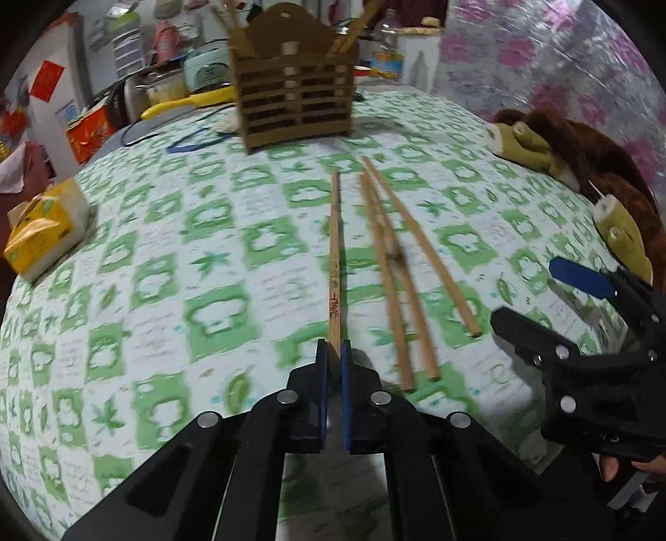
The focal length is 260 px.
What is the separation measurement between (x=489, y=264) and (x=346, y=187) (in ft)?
0.46

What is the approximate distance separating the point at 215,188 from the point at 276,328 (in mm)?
164

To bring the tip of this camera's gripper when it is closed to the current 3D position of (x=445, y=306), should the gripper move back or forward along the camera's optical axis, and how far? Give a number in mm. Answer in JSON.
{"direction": "forward", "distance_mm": 19}

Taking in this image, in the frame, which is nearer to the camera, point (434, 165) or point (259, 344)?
point (259, 344)

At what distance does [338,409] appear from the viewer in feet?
0.37

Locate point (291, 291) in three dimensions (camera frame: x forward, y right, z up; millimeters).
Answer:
(153, -26, -5)

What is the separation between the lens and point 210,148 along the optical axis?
27.5 centimetres

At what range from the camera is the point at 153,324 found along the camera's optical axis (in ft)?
0.44

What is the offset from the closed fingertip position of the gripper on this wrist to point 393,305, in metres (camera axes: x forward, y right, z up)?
(0.016, 0.035, 0.022)

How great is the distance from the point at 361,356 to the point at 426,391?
0.131 feet

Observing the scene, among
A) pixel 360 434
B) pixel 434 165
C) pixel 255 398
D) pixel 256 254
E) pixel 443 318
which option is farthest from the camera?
pixel 434 165

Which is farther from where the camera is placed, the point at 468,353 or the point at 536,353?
the point at 468,353

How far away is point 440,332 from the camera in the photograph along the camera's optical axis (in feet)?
0.46

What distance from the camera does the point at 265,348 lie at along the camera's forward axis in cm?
13.1

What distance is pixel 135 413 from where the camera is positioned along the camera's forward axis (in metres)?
0.10

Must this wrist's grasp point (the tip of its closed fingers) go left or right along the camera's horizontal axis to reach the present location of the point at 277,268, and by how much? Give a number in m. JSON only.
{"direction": "left", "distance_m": 0.037}

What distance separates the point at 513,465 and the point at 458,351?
0.09 meters

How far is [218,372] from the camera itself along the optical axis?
120 mm

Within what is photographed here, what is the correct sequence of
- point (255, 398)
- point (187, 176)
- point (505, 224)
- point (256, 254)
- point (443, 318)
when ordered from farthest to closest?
1. point (187, 176)
2. point (505, 224)
3. point (256, 254)
4. point (443, 318)
5. point (255, 398)

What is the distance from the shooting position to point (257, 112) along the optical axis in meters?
0.23

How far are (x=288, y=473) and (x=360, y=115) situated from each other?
1.465 ft

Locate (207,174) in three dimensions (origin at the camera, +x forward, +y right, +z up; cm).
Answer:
(23.5, -13.8, 11.9)

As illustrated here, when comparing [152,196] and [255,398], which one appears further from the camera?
[152,196]

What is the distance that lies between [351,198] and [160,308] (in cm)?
17.3

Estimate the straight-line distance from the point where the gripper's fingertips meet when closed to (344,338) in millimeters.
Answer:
9

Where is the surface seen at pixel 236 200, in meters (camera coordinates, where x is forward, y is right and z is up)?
(0.206, -0.086, 0.073)

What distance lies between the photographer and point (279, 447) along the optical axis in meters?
0.06
